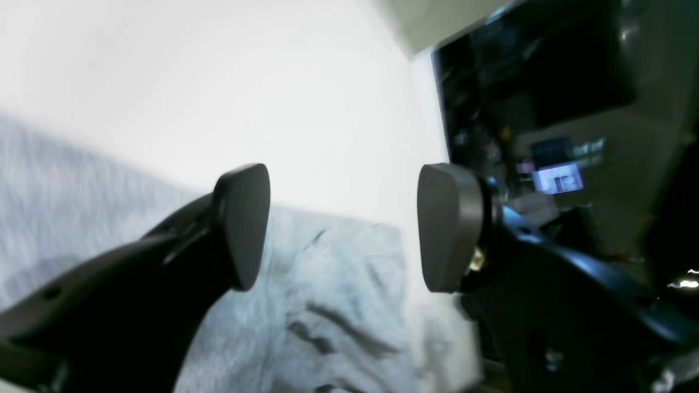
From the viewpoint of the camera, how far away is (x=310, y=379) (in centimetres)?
24.3
